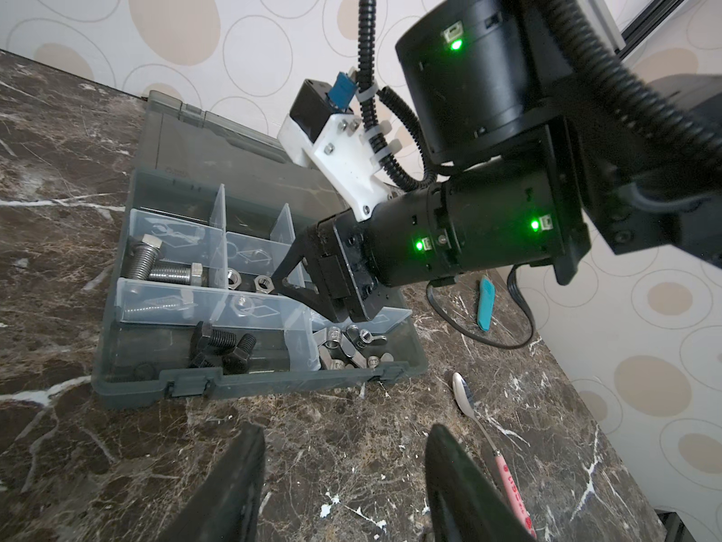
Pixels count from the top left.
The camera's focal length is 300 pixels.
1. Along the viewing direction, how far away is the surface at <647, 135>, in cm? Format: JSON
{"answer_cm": 11.2}
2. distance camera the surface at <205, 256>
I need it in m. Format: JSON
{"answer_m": 0.290}
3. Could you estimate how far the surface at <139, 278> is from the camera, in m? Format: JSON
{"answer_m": 0.235}
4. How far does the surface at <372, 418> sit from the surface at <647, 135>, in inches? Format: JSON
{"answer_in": 11.7}
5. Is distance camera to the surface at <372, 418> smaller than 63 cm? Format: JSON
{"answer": true}
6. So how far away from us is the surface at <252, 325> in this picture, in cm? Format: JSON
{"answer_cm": 28.7}
